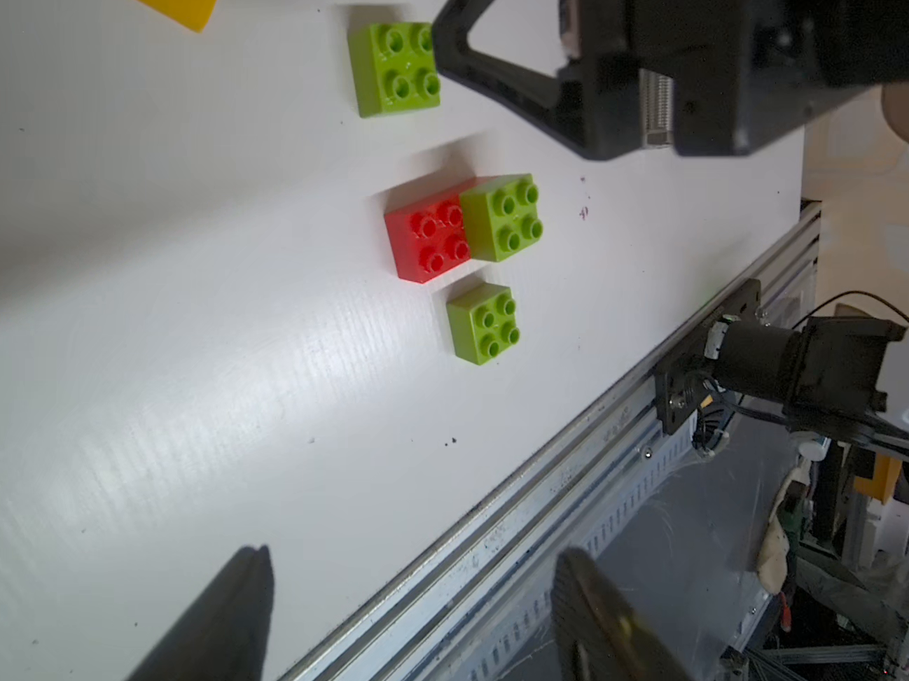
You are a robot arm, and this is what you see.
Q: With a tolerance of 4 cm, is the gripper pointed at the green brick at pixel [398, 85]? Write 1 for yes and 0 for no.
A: 0
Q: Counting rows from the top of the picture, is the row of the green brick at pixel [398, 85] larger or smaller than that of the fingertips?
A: smaller
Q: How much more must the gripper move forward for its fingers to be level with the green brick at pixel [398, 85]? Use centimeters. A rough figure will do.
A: 15 cm
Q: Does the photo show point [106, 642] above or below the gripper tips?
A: below
